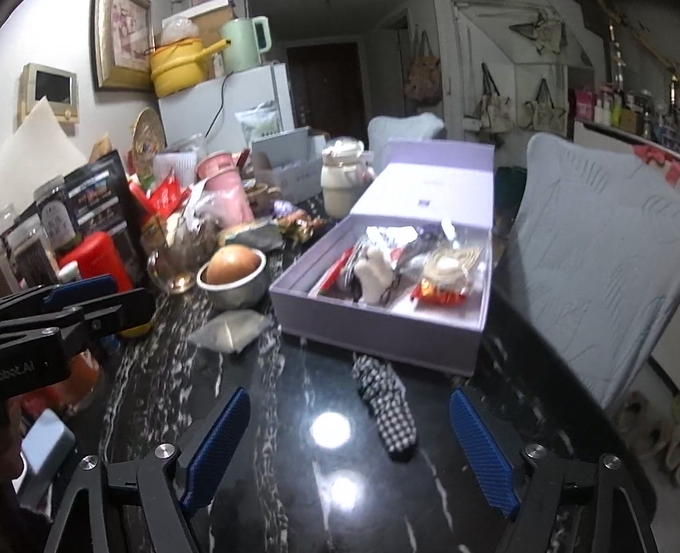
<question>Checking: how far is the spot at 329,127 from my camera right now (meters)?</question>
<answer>It's roughly 3.547 m from the lens.</answer>
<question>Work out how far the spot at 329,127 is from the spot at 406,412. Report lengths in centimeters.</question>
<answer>About 393.0 cm.</answer>
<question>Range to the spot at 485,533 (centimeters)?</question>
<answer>Its depth is about 12.7 cm.</answer>
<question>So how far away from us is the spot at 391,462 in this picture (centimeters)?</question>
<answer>19.2 cm from the camera.</answer>
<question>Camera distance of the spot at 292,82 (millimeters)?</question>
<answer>I'd say 3186 mm.</answer>
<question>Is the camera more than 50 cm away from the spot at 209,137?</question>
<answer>Yes</answer>
